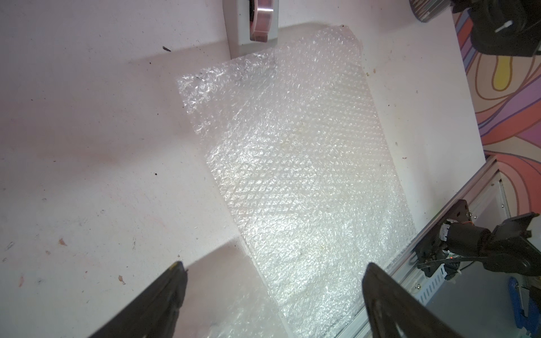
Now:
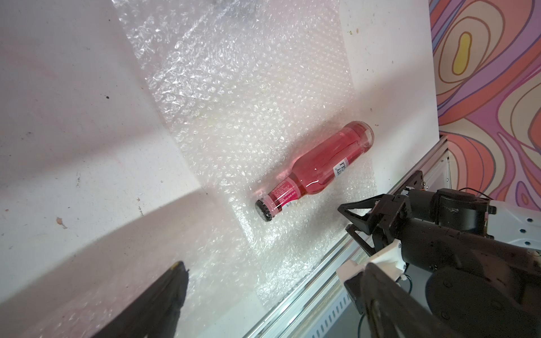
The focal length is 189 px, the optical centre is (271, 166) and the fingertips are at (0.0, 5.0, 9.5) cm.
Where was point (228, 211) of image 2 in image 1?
[253, 266]
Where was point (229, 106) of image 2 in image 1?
[267, 164]
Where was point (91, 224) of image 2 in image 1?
[143, 279]
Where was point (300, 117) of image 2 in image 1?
[330, 165]
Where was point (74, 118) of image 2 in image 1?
[131, 194]
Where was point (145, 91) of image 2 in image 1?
[184, 164]
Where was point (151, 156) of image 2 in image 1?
[190, 217]
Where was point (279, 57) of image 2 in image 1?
[309, 115]
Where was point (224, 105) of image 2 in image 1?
[263, 164]
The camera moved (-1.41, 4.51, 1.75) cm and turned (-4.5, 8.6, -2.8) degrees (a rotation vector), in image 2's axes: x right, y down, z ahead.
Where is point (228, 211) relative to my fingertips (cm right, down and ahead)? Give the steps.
In image 1: (253, 266)
Lens distortion: small, but non-square pixels can throw off triangulation
Estimated depth ~ 23.6 cm
Right of the camera ~ -5.3 cm
Down from the camera ~ 5.3 cm
Offset = (right, down, depth) - fingertips = (-5.3, 5.3, 23.6) - (0.0, 5.0, 9.5) = (-5.3, 0.3, 14.1) cm
Would the fingertips close on that exact spot? no
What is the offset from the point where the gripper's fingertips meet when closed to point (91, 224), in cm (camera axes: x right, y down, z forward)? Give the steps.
In image 1: (143, 279)
Lens distortion: small, but non-square pixels can throw off triangulation
Estimated depth ~ 16.9 cm
Right of the camera ~ -16.1 cm
Down from the camera ~ 4.8 cm
Offset = (right, down, depth) - fingertips = (-16.1, 4.8, 16.9) - (0.0, 5.0, 9.5) = (-16.1, -0.2, 7.4) cm
Would the fingertips close on that exact spot? no
